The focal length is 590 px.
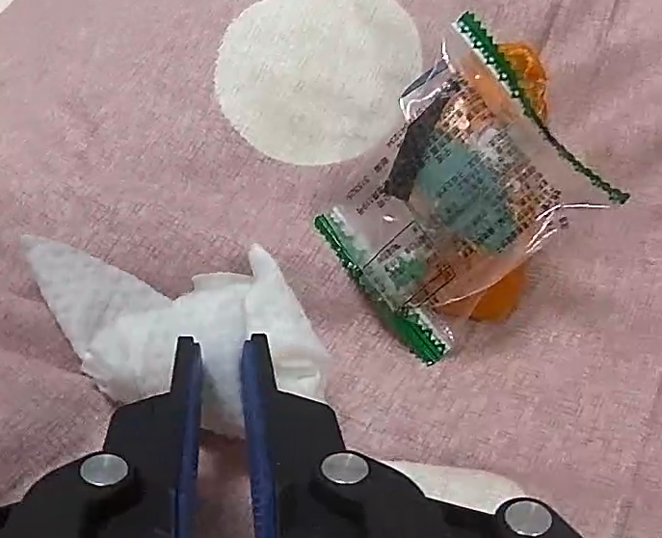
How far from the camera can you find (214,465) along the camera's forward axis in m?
0.125

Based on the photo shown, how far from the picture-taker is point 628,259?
0.524 feet

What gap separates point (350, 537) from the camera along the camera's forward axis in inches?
2.94

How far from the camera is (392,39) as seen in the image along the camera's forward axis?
0.608ft

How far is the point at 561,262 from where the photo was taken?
0.555 ft

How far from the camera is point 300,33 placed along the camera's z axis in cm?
18.8

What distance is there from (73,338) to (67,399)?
0.018m

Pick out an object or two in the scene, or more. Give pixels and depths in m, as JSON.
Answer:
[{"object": "crumpled white tissue", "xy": [181, 320], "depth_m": 0.134}]

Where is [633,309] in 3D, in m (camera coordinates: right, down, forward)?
(0.087, 0.013, 0.155)

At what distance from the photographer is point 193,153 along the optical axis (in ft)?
0.583

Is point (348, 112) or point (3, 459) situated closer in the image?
point (3, 459)

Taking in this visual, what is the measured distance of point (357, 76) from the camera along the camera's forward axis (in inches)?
7.30

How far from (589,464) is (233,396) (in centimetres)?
9.2

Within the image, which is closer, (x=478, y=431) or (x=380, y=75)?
(x=478, y=431)

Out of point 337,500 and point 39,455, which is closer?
point 337,500

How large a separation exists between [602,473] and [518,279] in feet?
0.194

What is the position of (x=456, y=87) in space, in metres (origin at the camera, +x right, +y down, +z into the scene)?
(0.035, -0.048, 0.154)

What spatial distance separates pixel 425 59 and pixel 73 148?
0.383 feet
